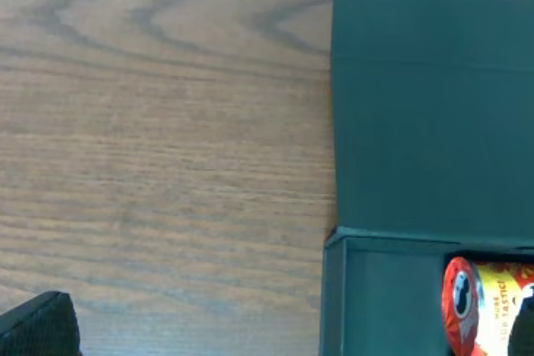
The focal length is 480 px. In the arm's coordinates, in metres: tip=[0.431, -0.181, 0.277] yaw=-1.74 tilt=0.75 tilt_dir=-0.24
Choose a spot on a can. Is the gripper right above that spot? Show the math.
Can: pixel (486, 288)
Going straight down, the gripper lands at: (264, 300)
Gap right in the picture ≈ 0.144 m
Gap up in the picture ≈ 0.009 m
Picture right, in the arm's axes = (cos(yaw), sin(yaw)) = (cos(-1.74), sin(-1.74)) = (-0.168, -0.986)
Picture up, in the arm's axes = (-sin(yaw), cos(yaw)) = (0.986, -0.168)
Move = gap right * picture right + gap up * picture up = 0.144 * (-0.168, -0.986) + 0.009 * (0.986, -0.168) = (-0.015, -0.143) m
Target = tip + move = (0.431, -0.181) + (-0.015, -0.143) = (0.416, -0.324) m
Distance to move = sqrt((-0.015)^2 + (-0.143)^2) = 0.144 m
Lined up (within 0.02 m)? 0.144 >= 0.02, so no
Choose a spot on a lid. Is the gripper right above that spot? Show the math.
Lid: pixel (467, 165)
Going straight down, the gripper lands at: (264, 300)
Gap right in the picture ≈ 0.144 m
Gap up in the picture ≈ 0.096 m
Picture right, in the arm's axes = (cos(yaw), sin(yaw)) = (cos(-1.74), sin(-1.74)) = (-0.168, -0.986)
Picture up, in the arm's axes = (-sin(yaw), cos(yaw)) = (0.986, -0.168)
Move = gap right * picture right + gap up * picture up = 0.144 * (-0.168, -0.986) + 0.096 * (0.986, -0.168) = (0.070, -0.158) m
Target = tip + move = (0.431, -0.181) + (0.070, -0.158) = (0.501, -0.339) m
Distance to move = sqrt(0.070^2 + (-0.158)^2) = 0.173 m
Lined up (within 0.02 m)? 0.173 >= 0.02, so no
